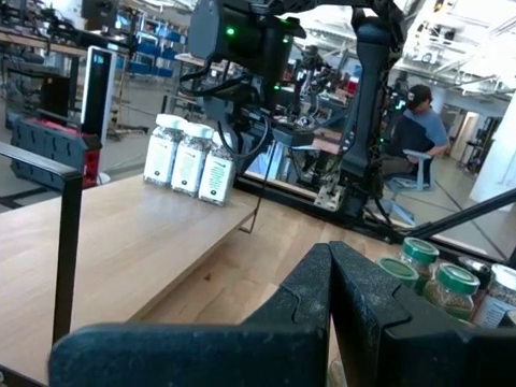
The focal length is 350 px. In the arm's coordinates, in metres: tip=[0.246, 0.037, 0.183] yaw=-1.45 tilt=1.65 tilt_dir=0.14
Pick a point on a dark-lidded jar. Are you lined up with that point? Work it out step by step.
Dark-lidded jar: at (418, 254)
Spot straight below the gripper: below the picture
Offset right in the picture ≈ 0.171 m
Offset up in the picture ≈ 0.285 m
Picture right, in the arm's axes = (cos(yaw), sin(yaw)) = (cos(-1.45), sin(-1.45)) = (0.121, -0.993)
Picture up, in the arm's axes = (-sin(yaw), cos(yaw)) = (0.993, 0.121)
Move = offset right × picture right + offset up × picture up = 0.171 × (0.121, -0.993) + 0.285 × (0.993, 0.121) = (0.304, -0.135) m
New position = tip + move = (0.246, 0.037) + (0.304, -0.135) = (0.550, -0.098) m
Length of the move = √(0.304² + (-0.135)²) = 0.333 m
Lined up (within 0.02 m)? 0.333 ≥ 0.02, so no
